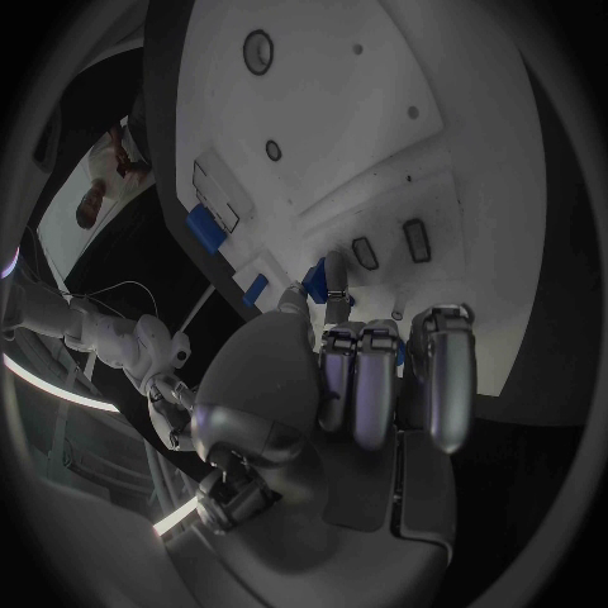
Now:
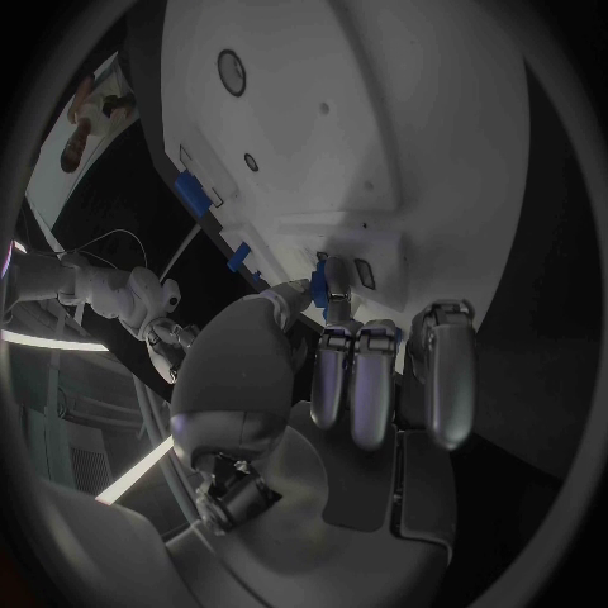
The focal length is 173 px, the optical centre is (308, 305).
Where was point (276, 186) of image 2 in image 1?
[303, 168]
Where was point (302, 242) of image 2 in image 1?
[333, 236]
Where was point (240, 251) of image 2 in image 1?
[254, 287]
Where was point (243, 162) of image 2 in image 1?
[264, 156]
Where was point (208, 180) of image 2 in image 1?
[222, 196]
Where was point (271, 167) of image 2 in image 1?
[298, 144]
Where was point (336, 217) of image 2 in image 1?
[373, 186]
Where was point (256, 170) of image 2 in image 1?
[279, 158]
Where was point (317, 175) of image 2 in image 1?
[353, 126]
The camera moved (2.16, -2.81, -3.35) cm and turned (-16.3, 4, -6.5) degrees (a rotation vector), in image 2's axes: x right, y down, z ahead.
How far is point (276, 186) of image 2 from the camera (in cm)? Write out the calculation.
In image 1: (303, 168)
Lens distortion: too large to triangulate
Estimated depth ~ 10.5 cm
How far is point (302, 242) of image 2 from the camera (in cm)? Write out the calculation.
In image 1: (333, 236)
Lens distortion: too large to triangulate
Estimated depth ~ 13.8 cm
